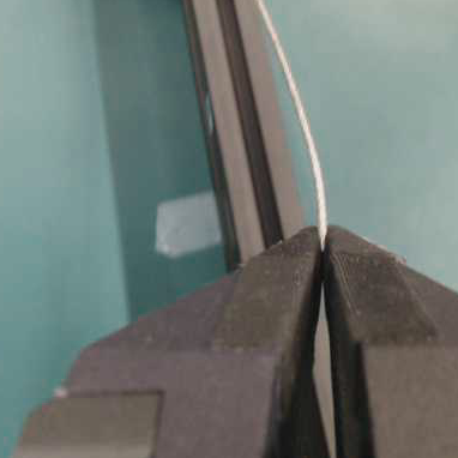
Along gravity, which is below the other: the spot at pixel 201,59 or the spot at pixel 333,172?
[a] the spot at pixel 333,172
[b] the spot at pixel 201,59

[a]

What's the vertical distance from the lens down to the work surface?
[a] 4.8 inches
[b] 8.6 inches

[b]

